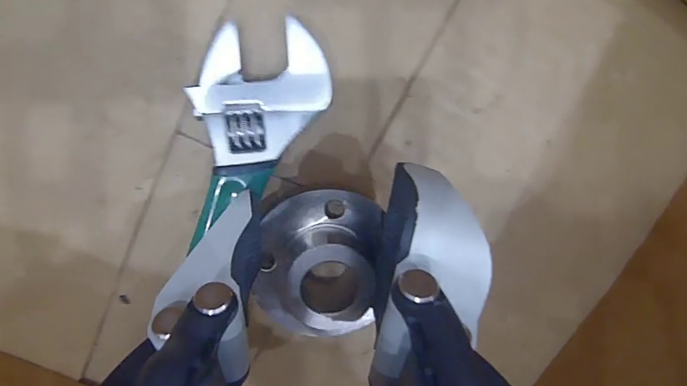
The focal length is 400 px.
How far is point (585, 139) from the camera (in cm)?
13.7
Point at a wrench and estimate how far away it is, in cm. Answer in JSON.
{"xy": [253, 119], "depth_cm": 12.6}
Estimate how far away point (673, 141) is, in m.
0.138
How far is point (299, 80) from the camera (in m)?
0.121
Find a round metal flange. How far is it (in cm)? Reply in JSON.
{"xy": [320, 241], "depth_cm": 12.3}
